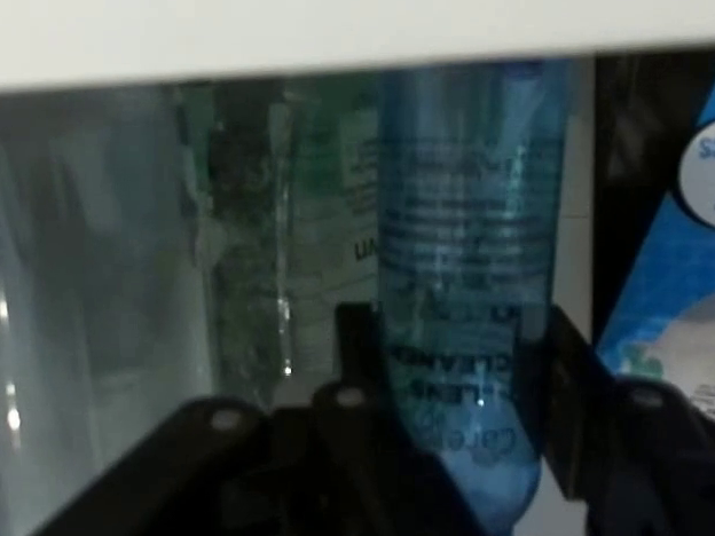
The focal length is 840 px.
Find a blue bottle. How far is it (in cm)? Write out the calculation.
Pixel: (472, 136)
Edge pixels: (379, 293), (549, 301)
Size in pixels = √((549 - 379)² + (301 - 293)²) = 170 px
Real size ≈ 2.9 cm
Depth = focal length × real size / size in pixels = 840 × 2.9 / 170 = 14.3 cm
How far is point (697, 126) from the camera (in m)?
0.15
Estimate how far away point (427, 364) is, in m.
0.14
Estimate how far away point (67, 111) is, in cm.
14.7
